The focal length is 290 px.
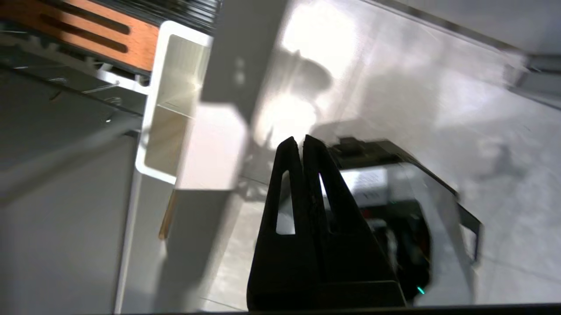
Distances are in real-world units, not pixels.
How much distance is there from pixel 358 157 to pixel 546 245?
2.511ft

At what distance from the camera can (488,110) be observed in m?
0.833

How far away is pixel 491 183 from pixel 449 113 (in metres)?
0.280

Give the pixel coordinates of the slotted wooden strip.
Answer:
(87,34)

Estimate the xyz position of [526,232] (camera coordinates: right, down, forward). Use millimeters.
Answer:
(819, 240, 941)

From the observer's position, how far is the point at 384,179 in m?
0.664

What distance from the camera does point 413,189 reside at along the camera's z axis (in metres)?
0.662

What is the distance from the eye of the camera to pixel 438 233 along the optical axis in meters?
0.691

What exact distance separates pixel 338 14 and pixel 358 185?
0.483 m

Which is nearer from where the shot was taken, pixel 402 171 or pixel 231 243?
pixel 402 171

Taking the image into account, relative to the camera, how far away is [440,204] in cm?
67.6

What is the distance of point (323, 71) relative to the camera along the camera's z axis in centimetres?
85.3

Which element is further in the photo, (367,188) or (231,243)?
(231,243)

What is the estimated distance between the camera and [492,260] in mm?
989

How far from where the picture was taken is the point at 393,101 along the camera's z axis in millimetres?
853

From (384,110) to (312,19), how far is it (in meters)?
0.341

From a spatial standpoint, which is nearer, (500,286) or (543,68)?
(543,68)

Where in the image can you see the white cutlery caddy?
(175, 101)

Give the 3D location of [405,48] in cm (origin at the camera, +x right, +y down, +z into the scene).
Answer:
(35.3, -31.9, 80.1)
